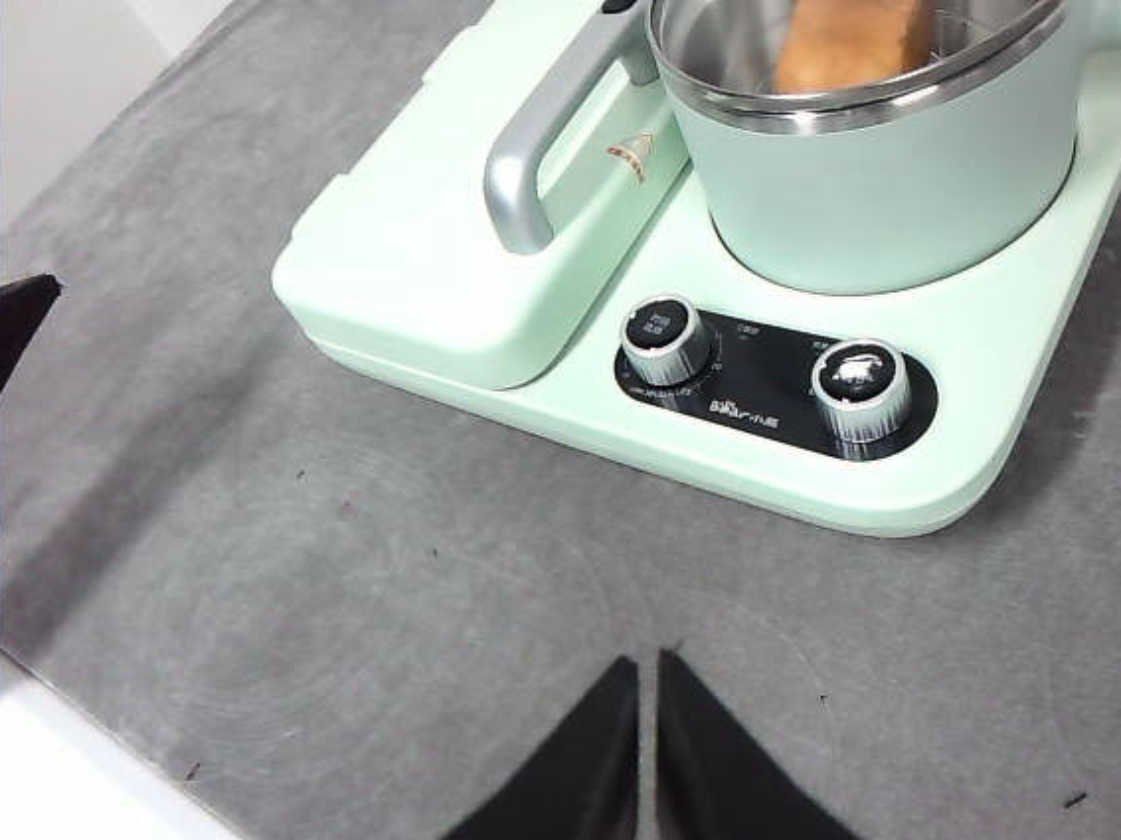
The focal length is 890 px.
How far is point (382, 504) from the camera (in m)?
0.458
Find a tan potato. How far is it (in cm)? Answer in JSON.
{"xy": [845, 44], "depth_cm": 31.4}
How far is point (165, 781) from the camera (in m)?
0.409
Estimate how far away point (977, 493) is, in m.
0.313
